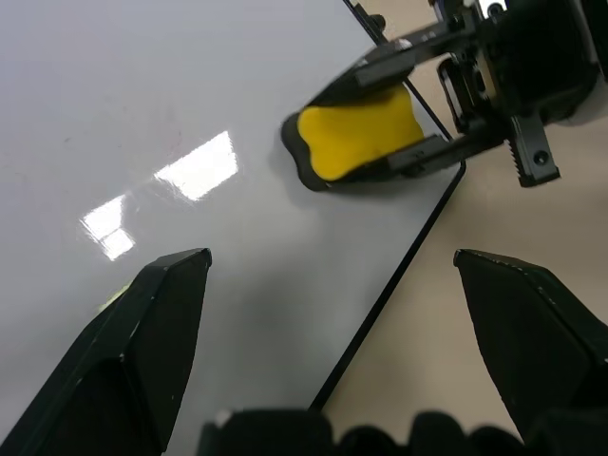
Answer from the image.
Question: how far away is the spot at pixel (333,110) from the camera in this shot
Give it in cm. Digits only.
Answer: 16.2

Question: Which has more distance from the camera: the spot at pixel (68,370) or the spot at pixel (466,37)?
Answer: spot at pixel (466,37)

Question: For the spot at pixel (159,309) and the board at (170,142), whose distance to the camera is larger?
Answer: board at (170,142)

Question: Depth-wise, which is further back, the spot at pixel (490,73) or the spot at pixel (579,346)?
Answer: spot at pixel (490,73)

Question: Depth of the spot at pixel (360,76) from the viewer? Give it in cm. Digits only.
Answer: 14.8

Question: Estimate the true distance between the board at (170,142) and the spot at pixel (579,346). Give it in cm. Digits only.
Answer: 14.7

